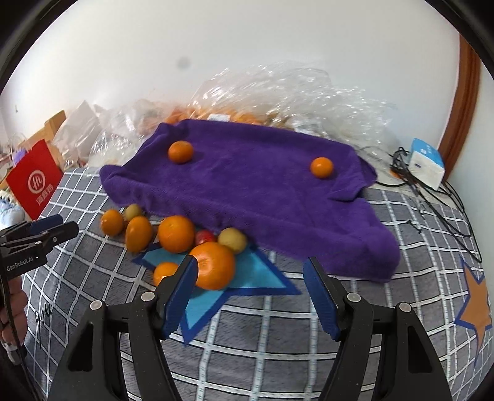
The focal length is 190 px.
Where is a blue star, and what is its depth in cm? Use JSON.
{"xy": [256, 276], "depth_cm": 17.1}
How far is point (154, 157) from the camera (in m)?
0.28
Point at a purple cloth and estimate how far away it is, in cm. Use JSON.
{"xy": [247, 179], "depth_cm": 26.1}
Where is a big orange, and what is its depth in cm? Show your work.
Pixel: (215, 258)
Opposite edges: (209, 241), (219, 289)
Apparent span = √((219 - 209)² + (289 - 241)²) = 49 px
Actual span ≈ 4.1 cm
Depth = focal length × actual span / apparent span = 190 × 4.1 / 49 = 15.9 cm
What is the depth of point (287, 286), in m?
0.16
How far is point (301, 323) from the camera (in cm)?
13.8
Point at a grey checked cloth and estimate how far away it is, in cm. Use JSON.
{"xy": [263, 347], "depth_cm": 12.4}
